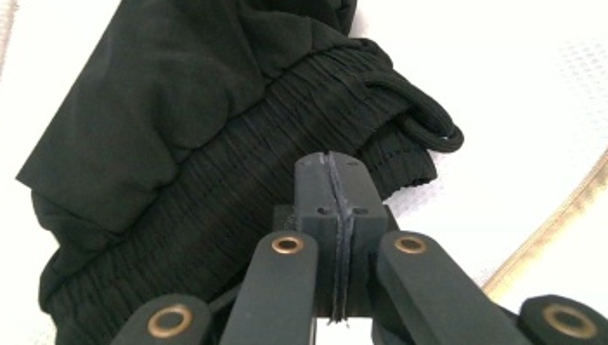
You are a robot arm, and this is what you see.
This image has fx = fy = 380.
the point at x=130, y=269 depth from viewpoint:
144 millimetres.
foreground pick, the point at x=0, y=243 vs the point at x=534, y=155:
The point at x=534, y=155.
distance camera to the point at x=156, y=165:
145 millimetres.
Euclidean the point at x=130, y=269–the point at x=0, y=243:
125 millimetres.
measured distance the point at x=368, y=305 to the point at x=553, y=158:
116 millimetres.
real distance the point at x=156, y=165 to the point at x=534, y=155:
152 millimetres.
